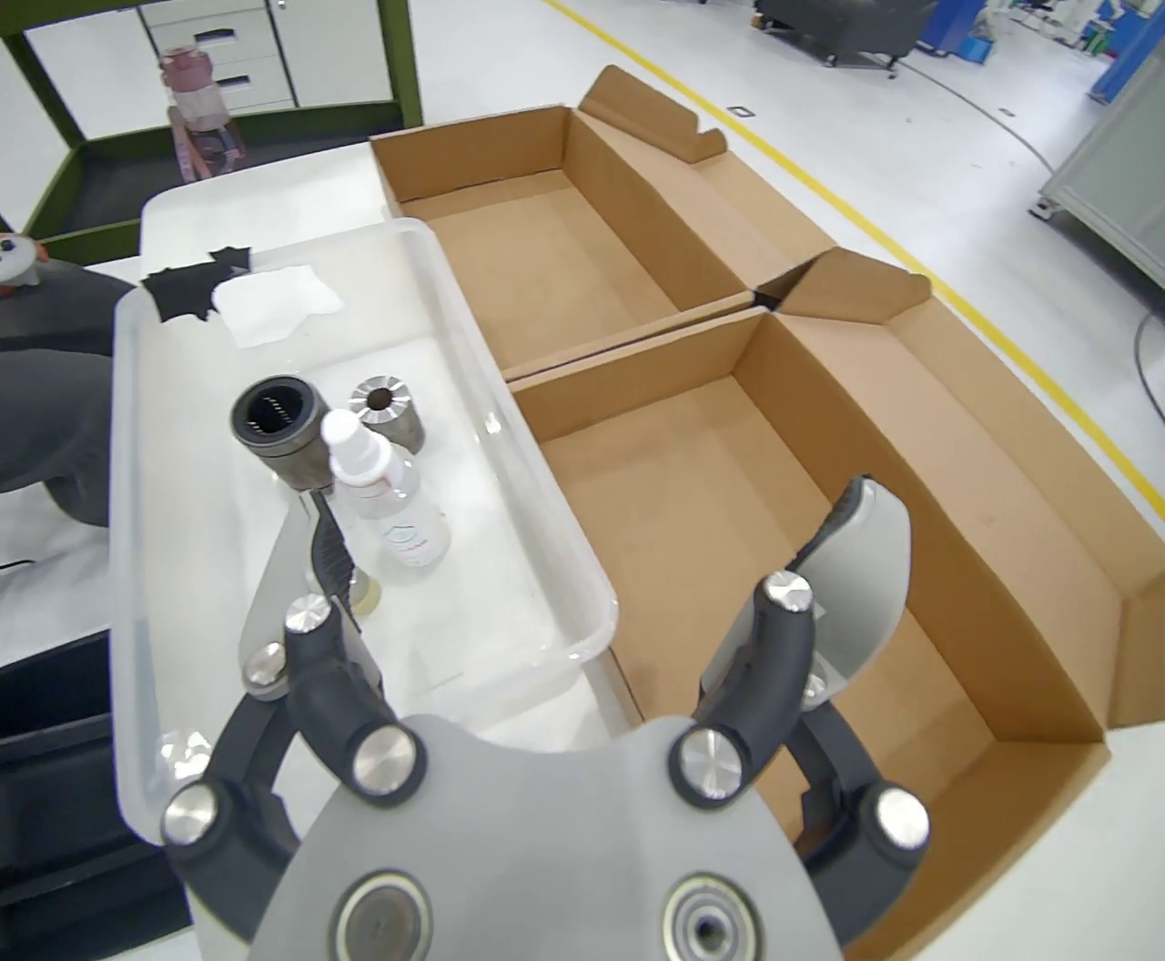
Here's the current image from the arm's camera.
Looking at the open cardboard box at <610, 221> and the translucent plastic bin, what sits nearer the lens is the translucent plastic bin.
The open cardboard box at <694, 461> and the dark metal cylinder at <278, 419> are 28.8 centimeters apart.
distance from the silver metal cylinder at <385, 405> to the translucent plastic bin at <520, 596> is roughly 15.6 centimeters
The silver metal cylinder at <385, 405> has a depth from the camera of 29.3 centimeters.
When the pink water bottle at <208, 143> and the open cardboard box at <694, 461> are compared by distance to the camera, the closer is the open cardboard box.
